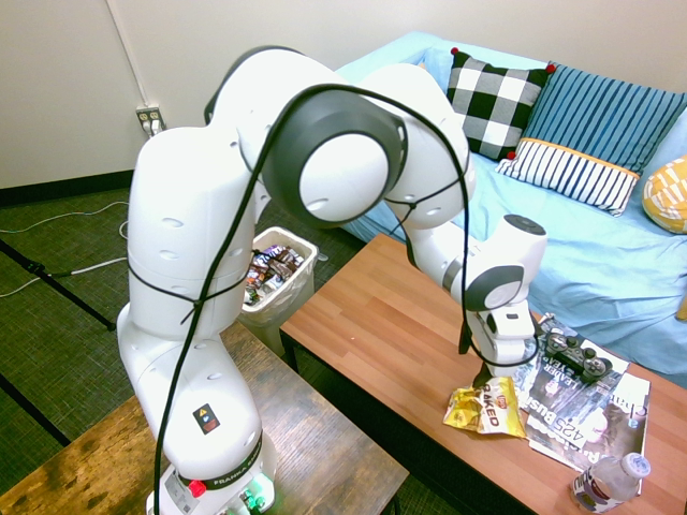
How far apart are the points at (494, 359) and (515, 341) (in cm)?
5.0
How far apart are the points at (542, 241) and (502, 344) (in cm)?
17.4
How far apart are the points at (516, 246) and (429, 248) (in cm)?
12.5
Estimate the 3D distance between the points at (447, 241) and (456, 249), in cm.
2.3
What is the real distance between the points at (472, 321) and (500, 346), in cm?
11.8
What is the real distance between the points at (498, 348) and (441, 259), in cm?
18.0
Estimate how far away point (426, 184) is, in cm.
43.0
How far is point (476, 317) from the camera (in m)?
0.775
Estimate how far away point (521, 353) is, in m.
0.681
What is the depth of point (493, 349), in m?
0.707
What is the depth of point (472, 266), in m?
0.597
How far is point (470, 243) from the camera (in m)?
0.624
